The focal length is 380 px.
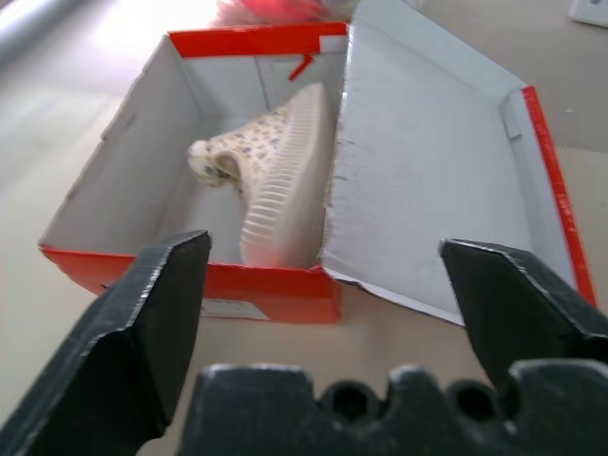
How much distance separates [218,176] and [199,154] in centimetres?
1.8

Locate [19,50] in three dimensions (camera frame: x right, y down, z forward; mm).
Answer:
(-339, -212, 448)

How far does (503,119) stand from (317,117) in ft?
0.446

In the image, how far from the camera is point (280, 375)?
0.182 ft

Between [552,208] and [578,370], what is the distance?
0.182 m

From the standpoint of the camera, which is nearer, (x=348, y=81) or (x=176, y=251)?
(x=176, y=251)

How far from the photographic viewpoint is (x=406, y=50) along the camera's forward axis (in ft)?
0.776

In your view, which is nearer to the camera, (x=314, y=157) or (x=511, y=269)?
(x=511, y=269)

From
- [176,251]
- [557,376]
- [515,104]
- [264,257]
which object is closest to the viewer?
[557,376]

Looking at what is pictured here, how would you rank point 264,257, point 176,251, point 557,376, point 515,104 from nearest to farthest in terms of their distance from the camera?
point 557,376 → point 176,251 → point 264,257 → point 515,104

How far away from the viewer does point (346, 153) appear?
0.165 metres

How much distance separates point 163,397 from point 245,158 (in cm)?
17.9

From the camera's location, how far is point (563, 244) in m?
0.189

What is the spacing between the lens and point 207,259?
98mm

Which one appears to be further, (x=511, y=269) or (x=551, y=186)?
(x=551, y=186)

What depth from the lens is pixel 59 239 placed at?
0.186m

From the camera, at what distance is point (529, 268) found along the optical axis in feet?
0.229

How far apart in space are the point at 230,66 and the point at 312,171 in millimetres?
140

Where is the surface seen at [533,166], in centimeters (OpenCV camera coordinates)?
(13.9, -3.6, 22.3)

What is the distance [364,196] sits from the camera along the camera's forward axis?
158 millimetres

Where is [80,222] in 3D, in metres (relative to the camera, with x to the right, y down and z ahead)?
(-0.117, -0.002, 0.198)

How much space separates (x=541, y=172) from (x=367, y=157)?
11.8 centimetres

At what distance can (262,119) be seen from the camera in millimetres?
254
